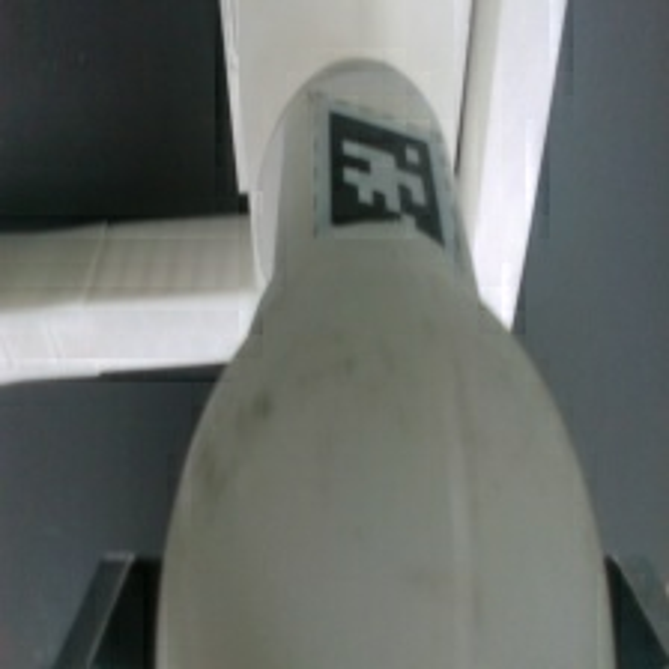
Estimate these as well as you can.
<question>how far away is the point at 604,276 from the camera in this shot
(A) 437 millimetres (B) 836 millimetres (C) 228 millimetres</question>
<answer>(C)</answer>
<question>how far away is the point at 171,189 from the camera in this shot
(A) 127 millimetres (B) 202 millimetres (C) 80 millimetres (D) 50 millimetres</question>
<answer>(B)</answer>
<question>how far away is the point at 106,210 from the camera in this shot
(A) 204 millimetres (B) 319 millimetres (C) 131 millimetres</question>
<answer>(A)</answer>
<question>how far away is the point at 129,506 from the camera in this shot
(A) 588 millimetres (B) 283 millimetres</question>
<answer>(B)</answer>
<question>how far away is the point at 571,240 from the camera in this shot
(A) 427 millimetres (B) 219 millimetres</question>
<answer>(B)</answer>
